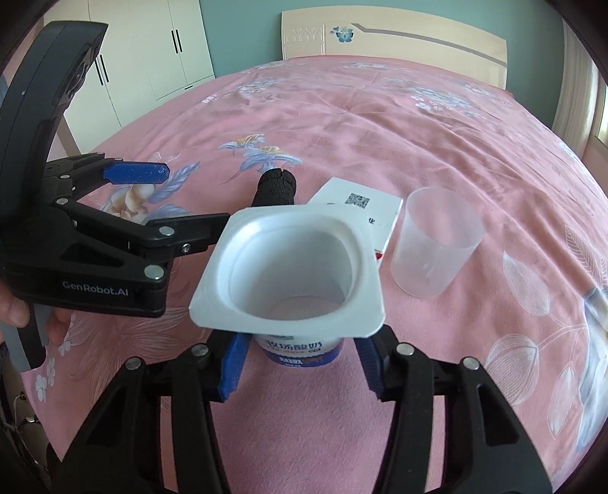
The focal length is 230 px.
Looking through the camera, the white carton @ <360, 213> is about 9.8 cm away.
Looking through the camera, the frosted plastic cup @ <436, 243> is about 10.0 cm away.
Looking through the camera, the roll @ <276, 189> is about 16.5 cm away.
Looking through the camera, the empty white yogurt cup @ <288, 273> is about 10.8 cm away.
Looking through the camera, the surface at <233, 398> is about 9.9 cm away.
